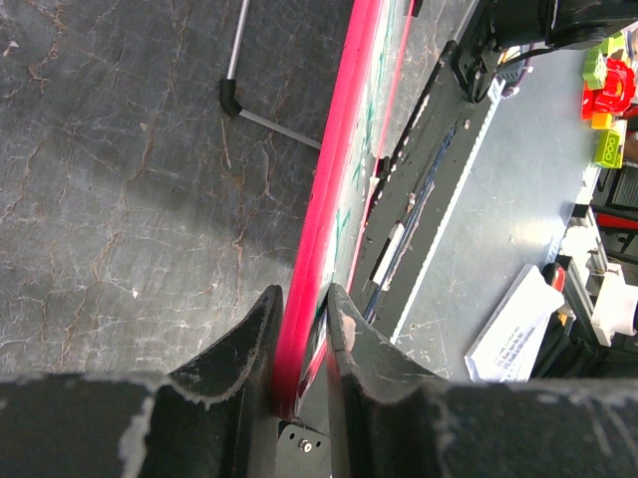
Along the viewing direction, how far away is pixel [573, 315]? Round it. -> 95 cm
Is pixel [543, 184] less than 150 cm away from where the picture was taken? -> Yes
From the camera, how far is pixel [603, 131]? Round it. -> 87 cm
